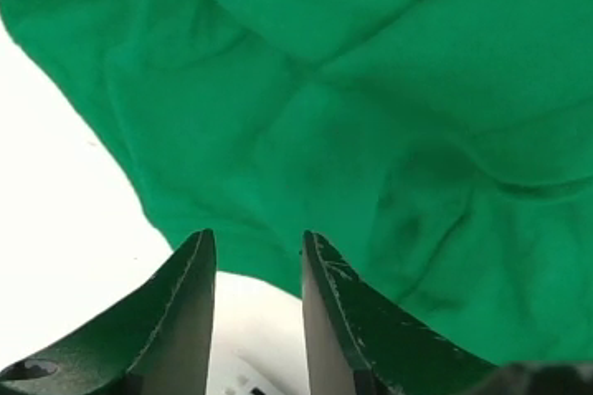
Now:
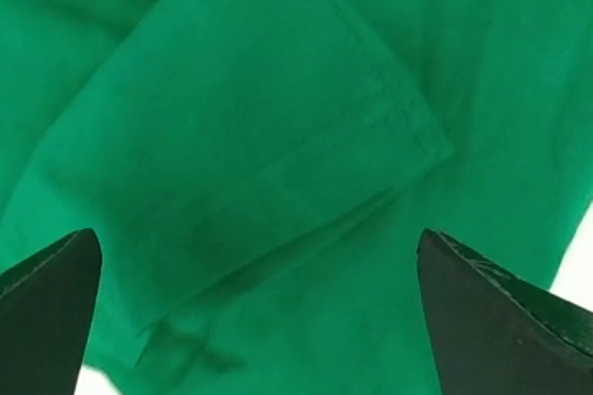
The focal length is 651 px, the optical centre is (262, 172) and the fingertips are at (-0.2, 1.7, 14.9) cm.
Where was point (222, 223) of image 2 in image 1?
[484, 162]
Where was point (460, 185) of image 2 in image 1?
out of view
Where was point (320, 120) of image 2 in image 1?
out of view
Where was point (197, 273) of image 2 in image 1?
[434, 211]
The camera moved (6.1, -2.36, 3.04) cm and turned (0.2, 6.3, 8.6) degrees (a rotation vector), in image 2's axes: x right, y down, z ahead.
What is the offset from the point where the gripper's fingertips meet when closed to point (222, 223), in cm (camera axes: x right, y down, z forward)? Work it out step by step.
Match in image 1: (484, 162)
Lens distortion: small
With the camera's turn undone = (484, 162) rotated by (-0.2, -6.3, -8.6) degrees = (403, 138)
Parallax in x = 403 - 222 = 181 px
Pixels from centre = 403 - 262 = 141 px
Depth = (focal length * move right - pixels from centre * move ahead) / parallax = (651 * 6.1 - 141 * 3.04) / 181 = (3971.1 - 428.64) / 181 = 3542.46 / 181 = 19.6 cm
Right of the camera = (x - centre x) * depth / focal length = (222 - 262) * 19.6 / 651 = -1.2 cm
Down from the camera = (y - centre y) * depth / focal length = (223 - 172) * 19.6 / 651 = 1.5 cm
Offset = (right, down, depth) - fingertips = (-1.2, 1.5, 19.6) - (-0.2, 1.7, 14.9) = (-1.0, -0.2, 4.7) cm
Is that point where the fingertips would close? no
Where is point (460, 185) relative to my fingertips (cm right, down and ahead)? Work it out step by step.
Match in image 1: out of view, so can't triangulate
Depth ~ 17.7 cm
Right of the camera = (x - centre x) * depth / focal length = (460 - 262) * 17.7 / 651 = 5.4 cm
Down from the camera = (y - centre y) * depth / focal length = (185 - 172) * 17.7 / 651 = 0.4 cm
Offset = (right, down, depth) - fingertips = (5.4, 0.4, 17.7) - (-0.2, 1.7, 14.9) = (5.6, -1.3, 2.8) cm
Is that point where the fingertips would close? no
